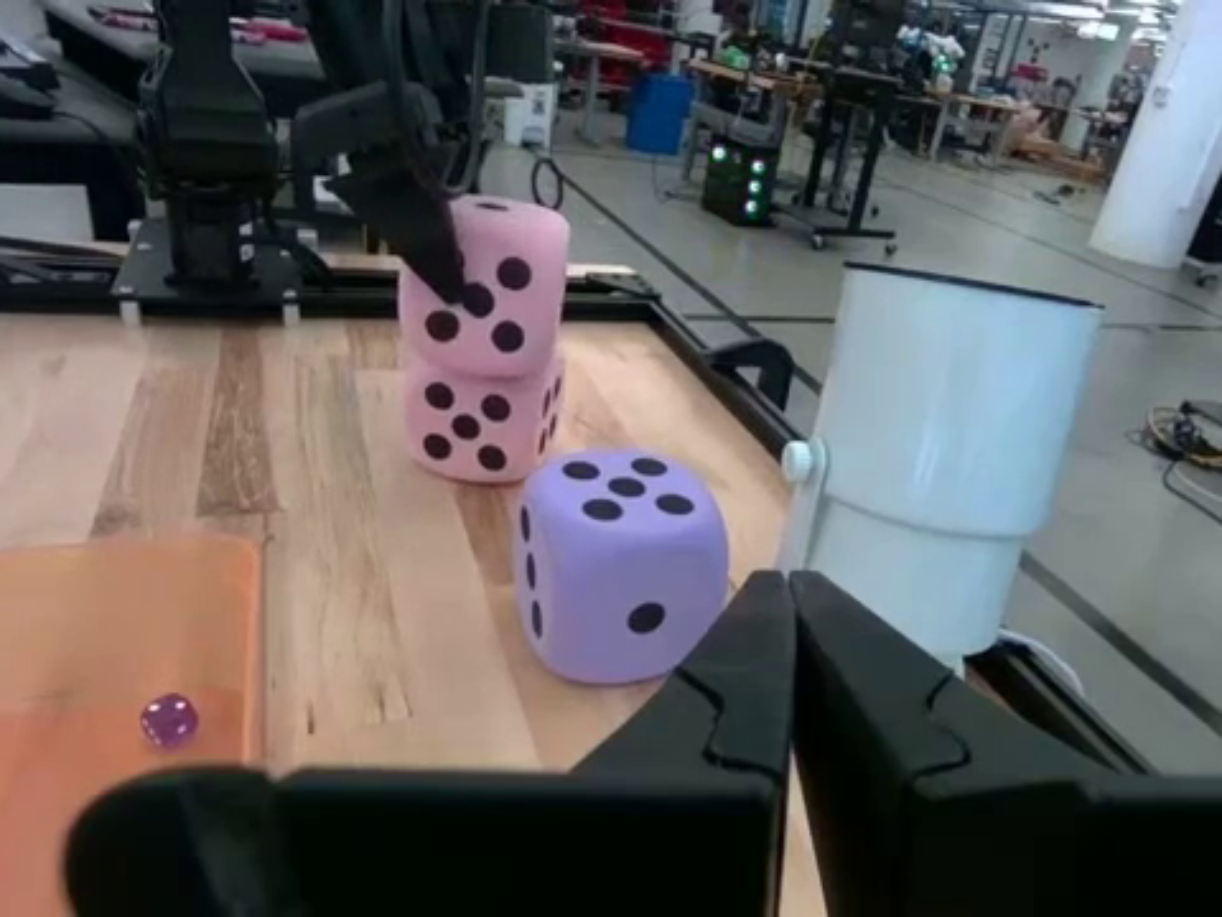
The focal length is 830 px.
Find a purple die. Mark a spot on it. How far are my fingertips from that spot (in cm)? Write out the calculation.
Where the fingertips would meet: pixel (789, 601), depth: about 10.9 cm
Purple die: pixel (619, 523), depth: about 34.2 cm
Forward = object depth - fingertip depth = 34.2 - 10.9 = 23.3 cm
Right of the fingertips: about -4.7 cm
Down from the fingertips: about 0.7 cm
Distance = sqrt(forward^2 + right^2 + down^2) = sqrt(23.3^2 + (-4.7)^2 + 0.7^2) = 23.8 cm
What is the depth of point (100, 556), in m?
0.30
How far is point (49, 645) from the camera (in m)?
0.30
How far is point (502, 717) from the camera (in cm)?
34.5
